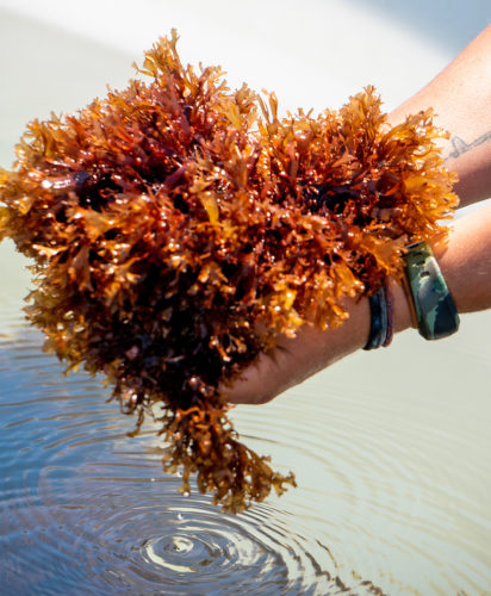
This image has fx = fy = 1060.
What is the depth value of the bracelet located at (429, 293)? A rough figure will do. ~66 cm.
Taking depth into account, what's the distance between the bracelet located at (429, 293) and the dark blue bracelet located at (380, 318)? A rough figure will do. ~4 cm.
Guess how far the dark blue bracelet located at (380, 318) is from the lens. A rough figure will do. ~65 cm.
Camera-to-point at (92, 280) range? A rough figure will do. ~58 cm.
Need depth of the point at (350, 252) from the camera. A rough figure will do. ~60 cm.
I need the actual distance from the point at (470, 178) to the point at (350, 252), not the on-screen one. A rough figure will do. ~21 cm.
How far is the point at (470, 178) from where the picture was taken? A rough figure will do. ~77 cm.
